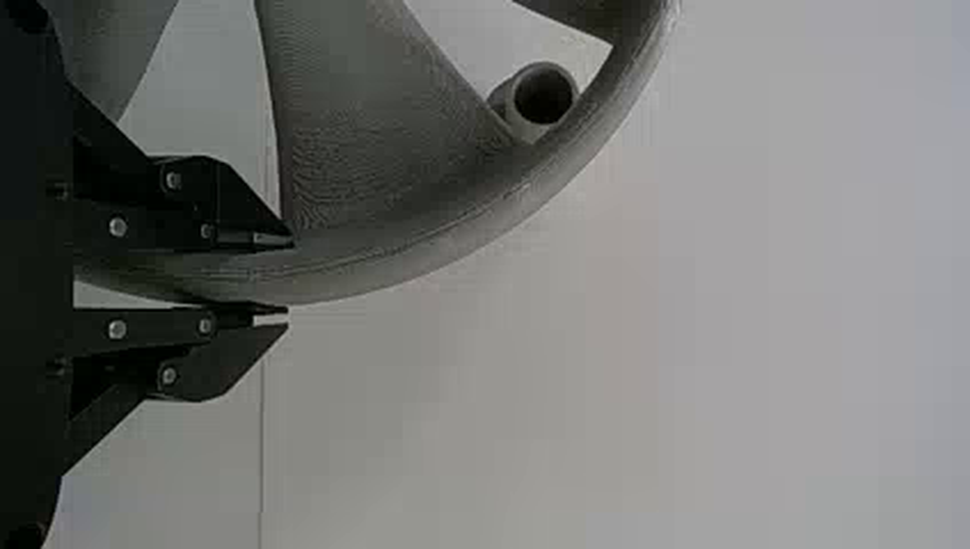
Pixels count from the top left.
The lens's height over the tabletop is 14.2 in.
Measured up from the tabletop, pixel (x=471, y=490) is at 0.0 in.
